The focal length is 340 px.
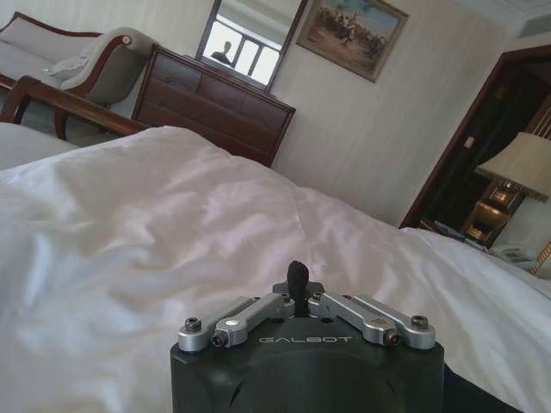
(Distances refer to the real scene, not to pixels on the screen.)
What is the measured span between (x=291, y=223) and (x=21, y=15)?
10.440ft

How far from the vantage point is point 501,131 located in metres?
3.075

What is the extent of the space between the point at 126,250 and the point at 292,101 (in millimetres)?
2907

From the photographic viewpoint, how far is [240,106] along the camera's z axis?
2.618m

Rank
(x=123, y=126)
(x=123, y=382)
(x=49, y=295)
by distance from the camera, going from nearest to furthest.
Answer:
1. (x=123, y=382)
2. (x=49, y=295)
3. (x=123, y=126)

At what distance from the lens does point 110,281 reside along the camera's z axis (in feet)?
1.156

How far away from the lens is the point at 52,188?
0.436m

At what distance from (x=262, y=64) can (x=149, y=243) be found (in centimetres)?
282.6

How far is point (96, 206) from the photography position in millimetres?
461

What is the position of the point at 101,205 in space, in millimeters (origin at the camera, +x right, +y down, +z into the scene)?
(-246, -8, 470)

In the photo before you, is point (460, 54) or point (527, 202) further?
point (460, 54)

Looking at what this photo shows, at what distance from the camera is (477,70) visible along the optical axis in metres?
3.109

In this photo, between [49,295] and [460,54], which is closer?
[49,295]

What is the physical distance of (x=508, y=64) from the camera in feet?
9.734

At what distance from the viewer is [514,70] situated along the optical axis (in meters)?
2.979

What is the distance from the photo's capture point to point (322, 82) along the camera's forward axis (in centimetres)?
305.5

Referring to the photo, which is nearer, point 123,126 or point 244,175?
point 244,175

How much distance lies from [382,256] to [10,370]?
0.789 meters

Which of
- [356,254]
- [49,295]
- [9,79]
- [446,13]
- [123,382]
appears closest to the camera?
[123,382]

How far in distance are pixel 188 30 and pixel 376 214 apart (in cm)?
246.0

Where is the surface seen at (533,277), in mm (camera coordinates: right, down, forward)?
(987, 257, 1304)

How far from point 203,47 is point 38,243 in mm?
2901

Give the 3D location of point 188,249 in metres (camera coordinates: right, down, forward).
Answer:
(-0.128, 0.056, 0.487)
